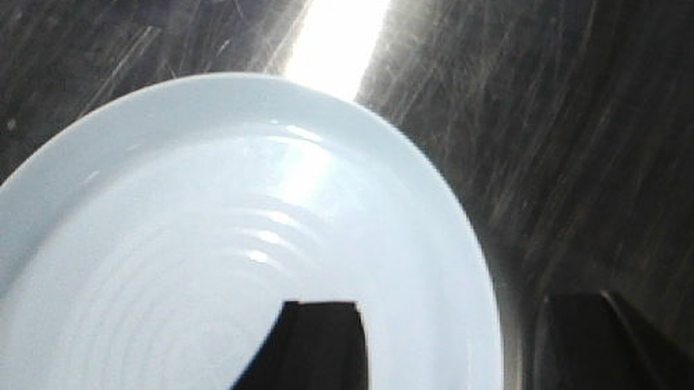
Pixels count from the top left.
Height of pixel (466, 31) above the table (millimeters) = 0
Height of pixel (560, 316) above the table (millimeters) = 114
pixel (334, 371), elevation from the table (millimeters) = 133
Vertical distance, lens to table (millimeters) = 221
